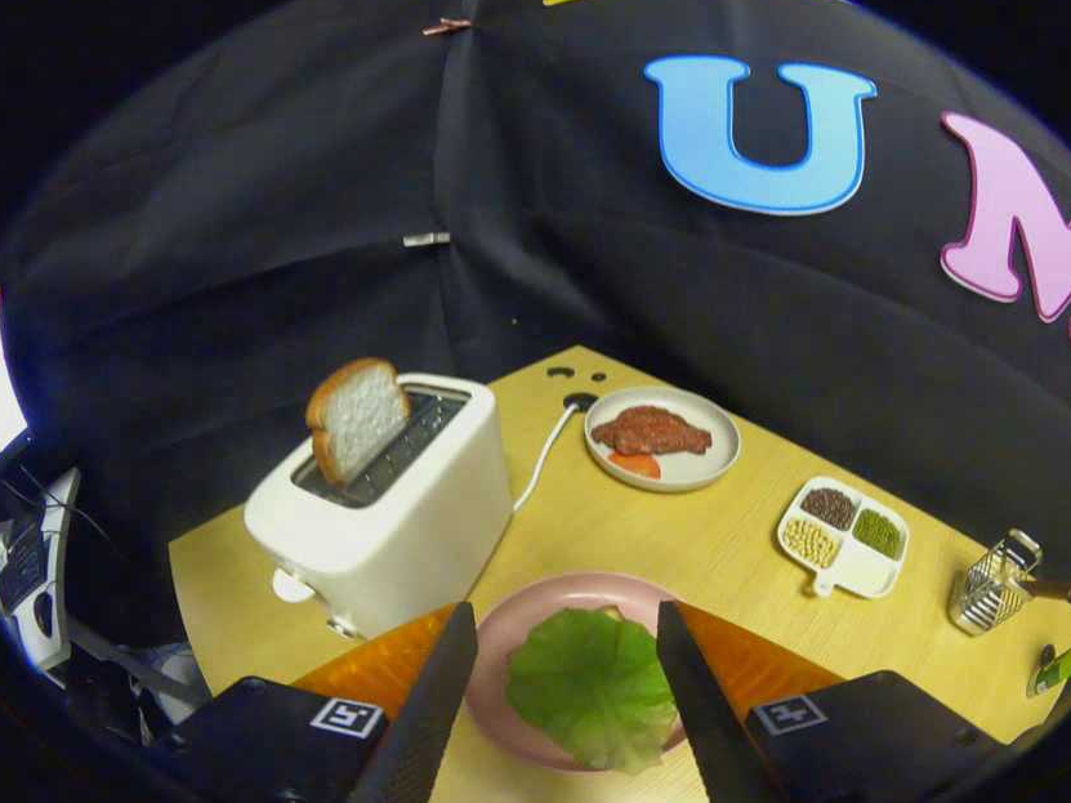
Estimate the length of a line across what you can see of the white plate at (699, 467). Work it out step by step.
Real size ≈ 20.6 cm
Opposite edges: (585, 439), (740, 439)
Apparent size = 740 − 585 = 155 px
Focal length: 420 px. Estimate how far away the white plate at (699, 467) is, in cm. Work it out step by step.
Depth = focal length × real size ÷ apparent size = 420 × 20.6 ÷ 155 = 55.8 cm
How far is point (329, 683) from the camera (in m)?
0.078
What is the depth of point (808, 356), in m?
0.506
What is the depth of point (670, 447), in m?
0.522
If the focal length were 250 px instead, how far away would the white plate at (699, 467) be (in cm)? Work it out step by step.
Depth = focal length × real size ÷ apparent size = 250 × 20.6 ÷ 155 = 33.2 cm
